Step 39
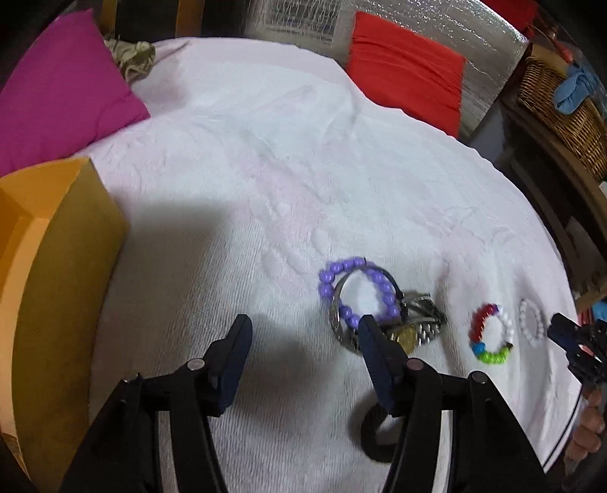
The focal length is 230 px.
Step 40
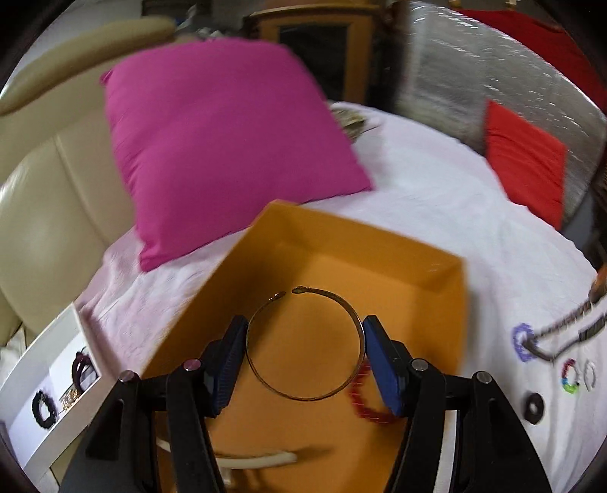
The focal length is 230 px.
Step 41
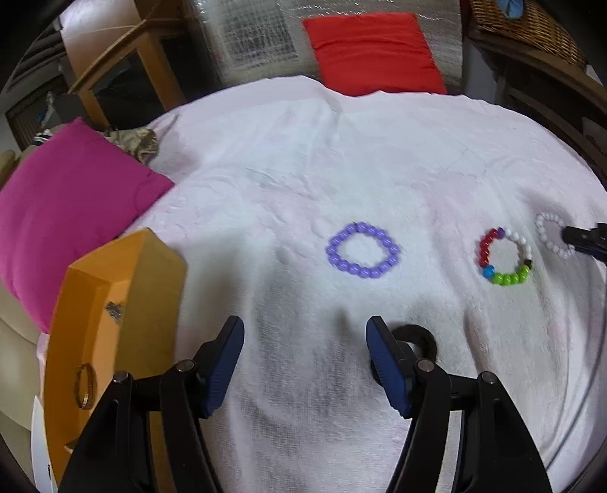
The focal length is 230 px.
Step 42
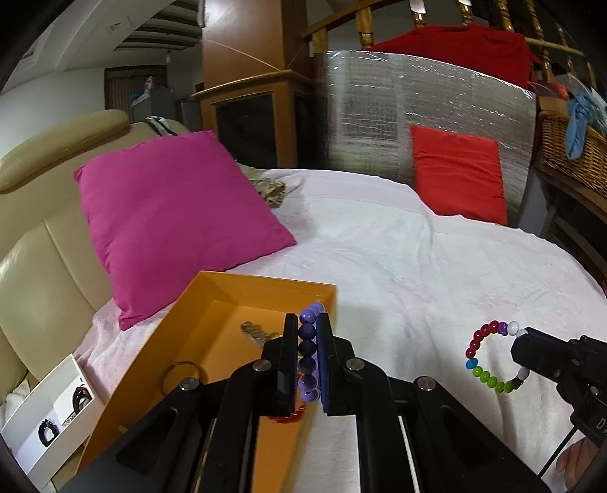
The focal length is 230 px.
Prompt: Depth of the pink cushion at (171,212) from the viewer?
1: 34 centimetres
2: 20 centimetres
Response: 1: 34 centimetres

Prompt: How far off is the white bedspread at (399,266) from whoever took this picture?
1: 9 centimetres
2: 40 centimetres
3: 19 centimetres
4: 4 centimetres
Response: 2: 40 centimetres

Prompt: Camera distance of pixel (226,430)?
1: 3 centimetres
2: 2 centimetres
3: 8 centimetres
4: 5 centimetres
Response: 4: 5 centimetres

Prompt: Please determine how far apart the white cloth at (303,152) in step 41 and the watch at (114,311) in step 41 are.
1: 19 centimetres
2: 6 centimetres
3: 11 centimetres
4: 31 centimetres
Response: 4: 31 centimetres

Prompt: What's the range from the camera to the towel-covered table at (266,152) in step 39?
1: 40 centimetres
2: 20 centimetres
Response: 2: 20 centimetres

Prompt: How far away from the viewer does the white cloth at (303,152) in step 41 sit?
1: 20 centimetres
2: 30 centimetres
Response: 2: 30 centimetres

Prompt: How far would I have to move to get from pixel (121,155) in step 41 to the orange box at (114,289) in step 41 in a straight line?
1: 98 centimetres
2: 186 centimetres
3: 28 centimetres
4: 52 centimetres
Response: 3: 28 centimetres

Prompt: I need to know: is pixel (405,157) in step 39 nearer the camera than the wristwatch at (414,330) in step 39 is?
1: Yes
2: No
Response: 2: No

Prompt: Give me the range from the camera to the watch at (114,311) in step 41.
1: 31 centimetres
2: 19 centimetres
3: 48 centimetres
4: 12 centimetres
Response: 2: 19 centimetres

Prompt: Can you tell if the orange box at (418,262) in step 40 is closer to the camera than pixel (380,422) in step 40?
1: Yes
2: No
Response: 2: No

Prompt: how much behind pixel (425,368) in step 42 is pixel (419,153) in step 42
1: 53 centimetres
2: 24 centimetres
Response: 1: 53 centimetres

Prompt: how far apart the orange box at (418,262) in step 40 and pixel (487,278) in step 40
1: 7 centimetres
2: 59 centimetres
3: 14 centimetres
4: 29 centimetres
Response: 3: 14 centimetres

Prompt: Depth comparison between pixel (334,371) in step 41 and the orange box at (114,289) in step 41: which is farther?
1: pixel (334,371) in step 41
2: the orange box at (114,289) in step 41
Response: 2: the orange box at (114,289) in step 41

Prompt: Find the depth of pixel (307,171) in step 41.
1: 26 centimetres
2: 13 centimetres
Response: 1: 26 centimetres

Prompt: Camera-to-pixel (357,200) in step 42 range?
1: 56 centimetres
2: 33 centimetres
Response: 1: 56 centimetres

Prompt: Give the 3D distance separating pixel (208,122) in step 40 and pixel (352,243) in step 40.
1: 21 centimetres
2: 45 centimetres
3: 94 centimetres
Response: 1: 21 centimetres

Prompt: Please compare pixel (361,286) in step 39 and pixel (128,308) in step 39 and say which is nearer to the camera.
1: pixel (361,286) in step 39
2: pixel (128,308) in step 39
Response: 2: pixel (128,308) in step 39

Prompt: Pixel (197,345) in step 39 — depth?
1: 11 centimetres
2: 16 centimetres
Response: 1: 11 centimetres

